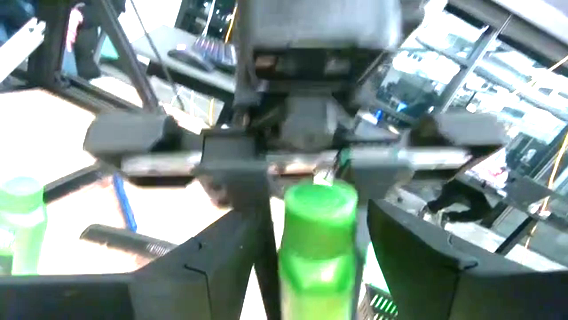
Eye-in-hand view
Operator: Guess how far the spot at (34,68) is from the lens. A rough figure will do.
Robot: Around 0.5 meters.
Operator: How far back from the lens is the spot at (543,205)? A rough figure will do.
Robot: Roughly 2.5 meters.
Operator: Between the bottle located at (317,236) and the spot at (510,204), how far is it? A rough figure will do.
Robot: My estimate is 3.2 meters.
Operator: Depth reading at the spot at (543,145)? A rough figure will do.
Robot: 3.0 meters or so.
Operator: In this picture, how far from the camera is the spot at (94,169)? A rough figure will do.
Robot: Estimated at 0.4 meters.
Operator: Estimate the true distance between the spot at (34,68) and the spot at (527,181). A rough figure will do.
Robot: Close to 3.2 meters.
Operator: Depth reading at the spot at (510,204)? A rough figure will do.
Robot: Roughly 2.5 meters from the viewpoint.
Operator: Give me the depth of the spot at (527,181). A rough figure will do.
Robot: Depth: 2.5 meters.
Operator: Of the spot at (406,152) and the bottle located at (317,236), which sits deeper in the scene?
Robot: It would be the spot at (406,152).
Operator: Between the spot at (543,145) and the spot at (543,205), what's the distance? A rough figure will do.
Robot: Looks like 0.9 meters.
